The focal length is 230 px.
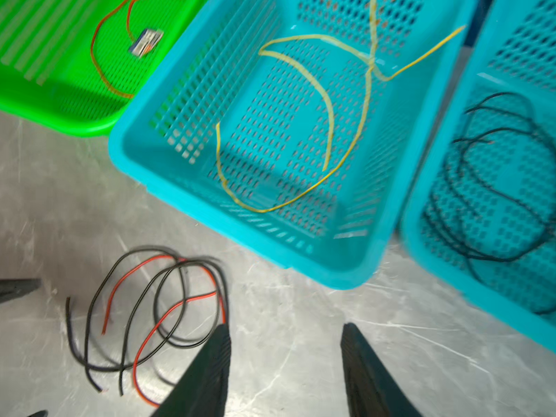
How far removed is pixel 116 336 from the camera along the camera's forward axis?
288 mm

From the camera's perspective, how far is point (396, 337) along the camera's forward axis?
0.261 meters

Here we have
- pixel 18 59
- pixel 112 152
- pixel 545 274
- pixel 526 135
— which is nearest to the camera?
pixel 112 152

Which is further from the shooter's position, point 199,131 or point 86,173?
point 86,173

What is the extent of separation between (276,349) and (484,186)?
0.325 metres

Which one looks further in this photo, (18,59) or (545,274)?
(18,59)

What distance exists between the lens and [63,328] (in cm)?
29.5

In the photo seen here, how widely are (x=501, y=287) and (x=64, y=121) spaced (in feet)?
1.658

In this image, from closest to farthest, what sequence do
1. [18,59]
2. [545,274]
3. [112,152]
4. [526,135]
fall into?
[112,152], [545,274], [526,135], [18,59]

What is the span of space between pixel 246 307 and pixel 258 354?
0.048 metres

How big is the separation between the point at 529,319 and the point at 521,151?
247mm

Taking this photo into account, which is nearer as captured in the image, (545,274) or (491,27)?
(491,27)

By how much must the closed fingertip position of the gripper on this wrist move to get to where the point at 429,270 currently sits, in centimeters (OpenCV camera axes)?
(11.3, -0.4, 8.1)

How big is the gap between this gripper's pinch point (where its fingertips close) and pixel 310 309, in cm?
19.3

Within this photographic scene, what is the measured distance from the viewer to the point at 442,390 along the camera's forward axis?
0.244 metres

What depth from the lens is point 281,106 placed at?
34.3 centimetres

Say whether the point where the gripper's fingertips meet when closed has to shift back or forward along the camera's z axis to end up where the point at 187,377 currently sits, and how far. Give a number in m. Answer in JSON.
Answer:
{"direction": "back", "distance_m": 0.031}

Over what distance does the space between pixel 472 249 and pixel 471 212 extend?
4.6cm

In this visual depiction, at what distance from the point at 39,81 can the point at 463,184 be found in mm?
617

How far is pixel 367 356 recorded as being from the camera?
2.90 inches

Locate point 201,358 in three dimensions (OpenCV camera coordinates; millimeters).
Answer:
(-23, 41, 71)

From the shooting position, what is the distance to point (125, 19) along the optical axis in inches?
16.04

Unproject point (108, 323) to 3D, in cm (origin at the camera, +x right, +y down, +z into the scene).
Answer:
(-20.0, 12.7, 29.2)

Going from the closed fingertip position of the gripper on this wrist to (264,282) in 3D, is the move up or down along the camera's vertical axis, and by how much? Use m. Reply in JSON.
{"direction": "down", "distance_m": 0.034}

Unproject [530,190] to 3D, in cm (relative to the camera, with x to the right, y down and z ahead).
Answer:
(32.8, -2.1, 28.4)

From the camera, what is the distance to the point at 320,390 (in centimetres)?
25.5

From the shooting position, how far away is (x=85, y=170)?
1.135 feet
